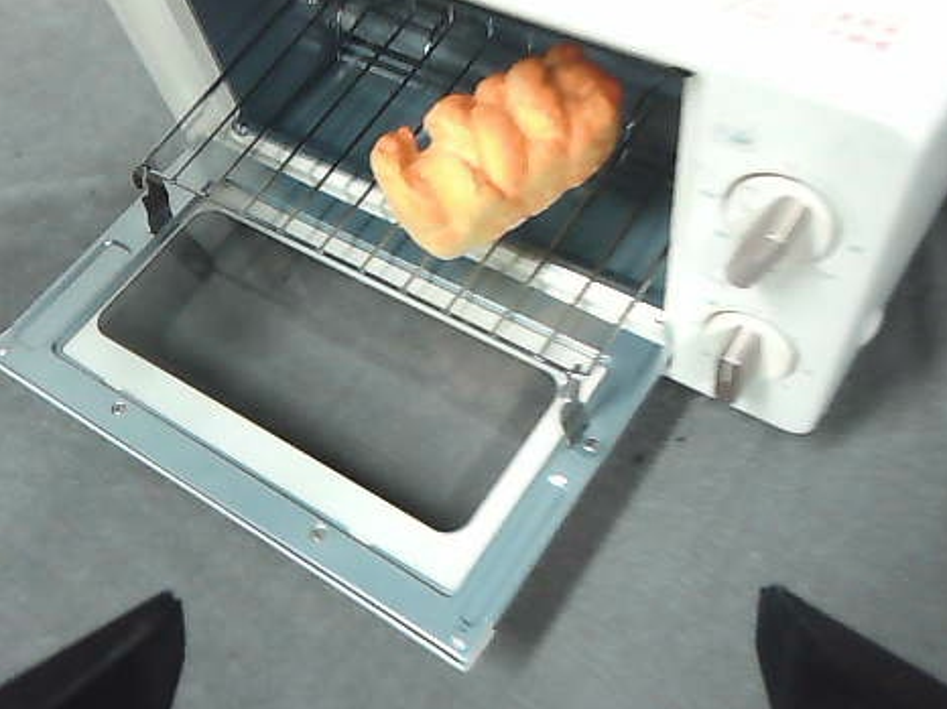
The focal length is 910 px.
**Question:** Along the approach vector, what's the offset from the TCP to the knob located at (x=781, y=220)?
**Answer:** 16.9 cm forward.

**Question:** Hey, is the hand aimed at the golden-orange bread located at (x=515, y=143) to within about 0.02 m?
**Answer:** no

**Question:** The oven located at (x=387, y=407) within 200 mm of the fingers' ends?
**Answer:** no

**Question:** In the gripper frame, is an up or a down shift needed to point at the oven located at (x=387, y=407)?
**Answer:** Go down.

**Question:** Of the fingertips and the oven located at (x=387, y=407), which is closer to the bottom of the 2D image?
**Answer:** The fingertips are closer to the bottom edge than the oven located at (x=387, y=407).

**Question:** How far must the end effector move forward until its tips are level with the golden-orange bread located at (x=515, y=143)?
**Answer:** About 26.7 cm along the axis.

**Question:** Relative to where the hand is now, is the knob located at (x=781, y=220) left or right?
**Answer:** That's right.

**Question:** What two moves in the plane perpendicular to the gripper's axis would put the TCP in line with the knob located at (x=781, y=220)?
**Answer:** Go 9.2 cm right and 2.3 cm up.

